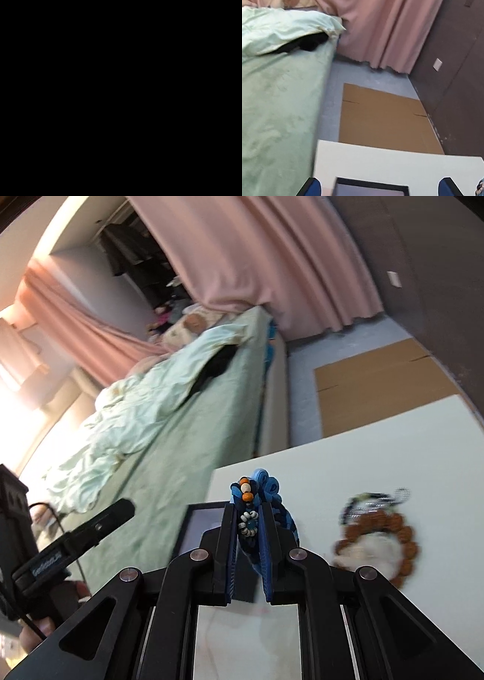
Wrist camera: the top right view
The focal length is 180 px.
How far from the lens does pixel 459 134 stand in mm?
947

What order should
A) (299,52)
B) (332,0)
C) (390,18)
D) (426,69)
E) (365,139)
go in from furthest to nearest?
1. (426,69)
2. (390,18)
3. (332,0)
4. (365,139)
5. (299,52)

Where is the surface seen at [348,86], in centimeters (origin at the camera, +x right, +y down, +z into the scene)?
(-11.3, -8.9, 138.4)

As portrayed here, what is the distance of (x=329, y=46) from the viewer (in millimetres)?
775

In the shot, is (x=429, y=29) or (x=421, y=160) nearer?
(x=421, y=160)

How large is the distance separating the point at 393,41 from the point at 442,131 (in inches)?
35.77

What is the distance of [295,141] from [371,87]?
1.196m

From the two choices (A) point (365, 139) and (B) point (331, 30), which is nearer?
(B) point (331, 30)

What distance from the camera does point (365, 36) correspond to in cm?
155.3

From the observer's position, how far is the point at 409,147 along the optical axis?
1000 millimetres

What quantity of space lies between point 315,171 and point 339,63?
1.525m

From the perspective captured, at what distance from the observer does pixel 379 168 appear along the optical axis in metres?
0.303

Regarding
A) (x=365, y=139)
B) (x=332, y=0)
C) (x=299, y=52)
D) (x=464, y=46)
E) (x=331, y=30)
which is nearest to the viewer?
(x=299, y=52)

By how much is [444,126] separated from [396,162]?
926mm

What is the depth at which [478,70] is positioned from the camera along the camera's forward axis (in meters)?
0.894

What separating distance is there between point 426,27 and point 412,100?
730 mm

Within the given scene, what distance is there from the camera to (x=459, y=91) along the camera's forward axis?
103.7 centimetres

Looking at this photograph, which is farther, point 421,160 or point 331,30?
point 331,30

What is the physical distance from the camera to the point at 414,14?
1428 mm

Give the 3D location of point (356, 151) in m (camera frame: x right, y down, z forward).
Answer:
(-0.012, 0.100, 0.323)

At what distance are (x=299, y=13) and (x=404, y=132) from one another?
0.931 m

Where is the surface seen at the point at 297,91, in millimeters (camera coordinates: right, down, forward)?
(-169, -21, 438)

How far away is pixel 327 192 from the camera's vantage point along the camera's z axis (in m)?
0.238
